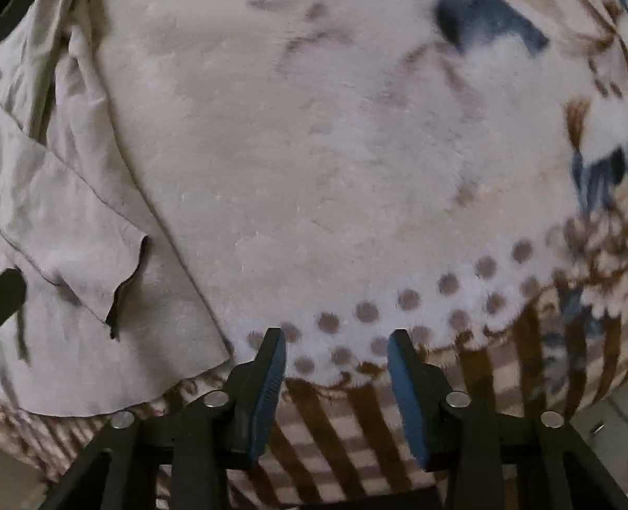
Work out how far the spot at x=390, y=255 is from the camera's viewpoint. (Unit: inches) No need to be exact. 6 in.
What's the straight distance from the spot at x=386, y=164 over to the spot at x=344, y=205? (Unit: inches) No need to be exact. 1 in.
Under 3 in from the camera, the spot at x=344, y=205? No.
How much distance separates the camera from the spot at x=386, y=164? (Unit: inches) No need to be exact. 6 in.
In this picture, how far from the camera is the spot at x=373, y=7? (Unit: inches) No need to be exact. 5 in.
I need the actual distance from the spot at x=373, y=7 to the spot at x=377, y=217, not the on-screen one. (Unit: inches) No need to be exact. 4 in.
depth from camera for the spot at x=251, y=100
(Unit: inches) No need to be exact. 6 in.
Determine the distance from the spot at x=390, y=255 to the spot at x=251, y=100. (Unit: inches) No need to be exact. 4 in.
